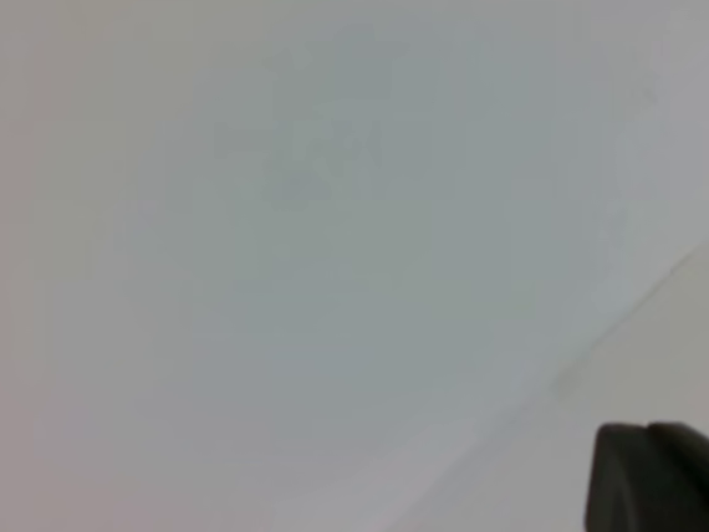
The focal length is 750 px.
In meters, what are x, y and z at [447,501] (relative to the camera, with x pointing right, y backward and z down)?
(0.076, -0.619, 0.193)

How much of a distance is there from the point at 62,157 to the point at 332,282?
205 mm

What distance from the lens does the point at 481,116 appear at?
531 mm

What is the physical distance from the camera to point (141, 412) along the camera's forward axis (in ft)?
1.922

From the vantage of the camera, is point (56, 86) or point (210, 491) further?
point (210, 491)

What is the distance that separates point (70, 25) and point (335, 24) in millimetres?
162

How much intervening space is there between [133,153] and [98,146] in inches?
0.87

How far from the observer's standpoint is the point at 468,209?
55.2cm

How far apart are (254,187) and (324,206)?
5.3cm

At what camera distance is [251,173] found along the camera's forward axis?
51.7cm

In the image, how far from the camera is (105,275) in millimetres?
534

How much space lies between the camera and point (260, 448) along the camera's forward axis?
23.87 inches

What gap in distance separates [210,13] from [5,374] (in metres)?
0.297

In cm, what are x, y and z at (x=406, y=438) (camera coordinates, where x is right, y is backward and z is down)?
(4.2, -61.4, 14.0)

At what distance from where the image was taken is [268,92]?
0.496 metres

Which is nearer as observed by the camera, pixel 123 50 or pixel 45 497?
pixel 123 50

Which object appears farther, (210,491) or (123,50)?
(210,491)

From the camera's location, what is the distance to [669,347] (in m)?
0.542

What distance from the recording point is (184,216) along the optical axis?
0.519m

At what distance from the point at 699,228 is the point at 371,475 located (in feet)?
1.048

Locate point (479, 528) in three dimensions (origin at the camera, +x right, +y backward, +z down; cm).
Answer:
(9.2, -56.2, 19.5)
